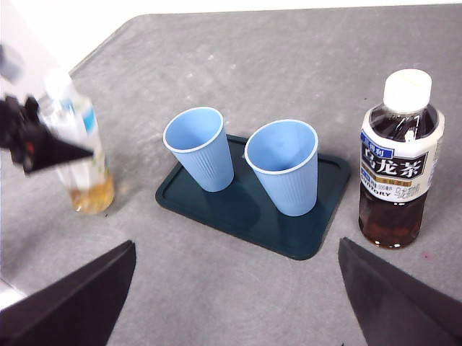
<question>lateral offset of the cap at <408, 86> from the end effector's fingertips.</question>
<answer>The arm's lateral step to align the jaws with the cap at <408, 86> is 12.2 cm right.</answer>
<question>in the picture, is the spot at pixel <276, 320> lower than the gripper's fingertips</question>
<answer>Yes.</answer>
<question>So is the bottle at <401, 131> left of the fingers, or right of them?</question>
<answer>With the gripper as reference, the bottle at <401, 131> sits to the right.</answer>
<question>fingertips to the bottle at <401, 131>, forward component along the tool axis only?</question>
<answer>The gripper's remaining advance to be level with the bottle at <401, 131> is 14.0 cm.</answer>
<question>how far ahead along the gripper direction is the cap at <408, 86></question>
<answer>Counting only the direction the gripper points, the cap at <408, 86> is ahead of the jaw tips by 13.7 cm.</answer>
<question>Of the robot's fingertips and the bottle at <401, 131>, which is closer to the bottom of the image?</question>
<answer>The robot's fingertips are closer to the bottom edge than the bottle at <401, 131>.</answer>
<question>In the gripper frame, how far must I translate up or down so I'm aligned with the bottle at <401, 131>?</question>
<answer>The up/down offset of the bottle at <401, 131> from the tool axis, in the tool frame, is 1.1 cm up.</answer>
